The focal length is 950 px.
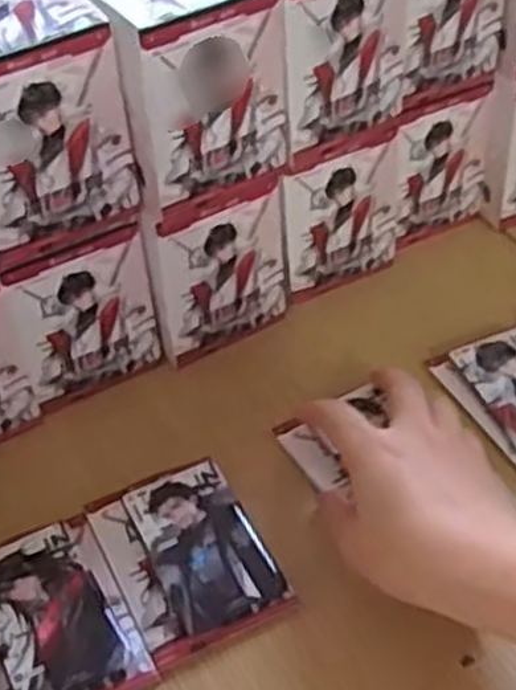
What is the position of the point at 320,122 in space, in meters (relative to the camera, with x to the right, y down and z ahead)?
(0.035, -0.124, 0.526)

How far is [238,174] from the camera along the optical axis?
0.513 meters

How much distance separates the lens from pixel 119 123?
47.3cm

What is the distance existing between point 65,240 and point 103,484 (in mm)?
133

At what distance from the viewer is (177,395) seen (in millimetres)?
560

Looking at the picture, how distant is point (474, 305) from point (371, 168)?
115 mm

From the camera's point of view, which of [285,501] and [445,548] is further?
[285,501]

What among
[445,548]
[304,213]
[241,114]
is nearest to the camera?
[445,548]

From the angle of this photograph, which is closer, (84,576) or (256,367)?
(84,576)

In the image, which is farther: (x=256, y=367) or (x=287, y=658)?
(x=256, y=367)

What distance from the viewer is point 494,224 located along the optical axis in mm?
667

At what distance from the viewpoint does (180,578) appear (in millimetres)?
453

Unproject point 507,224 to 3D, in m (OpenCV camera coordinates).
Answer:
(0.175, -0.085, 0.665)

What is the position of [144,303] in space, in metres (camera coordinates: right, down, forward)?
(-0.066, -0.024, 0.550)

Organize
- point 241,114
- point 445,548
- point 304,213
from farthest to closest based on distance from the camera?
point 304,213, point 241,114, point 445,548

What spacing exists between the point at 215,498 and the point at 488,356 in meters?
0.181

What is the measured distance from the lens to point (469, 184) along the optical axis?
0.653 m

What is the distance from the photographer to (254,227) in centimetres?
54.8

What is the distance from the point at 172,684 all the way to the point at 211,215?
0.794 feet

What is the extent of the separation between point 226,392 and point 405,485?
169mm

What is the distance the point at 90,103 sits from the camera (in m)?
0.457

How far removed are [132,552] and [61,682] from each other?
0.074 meters

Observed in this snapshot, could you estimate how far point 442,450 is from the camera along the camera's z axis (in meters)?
0.441
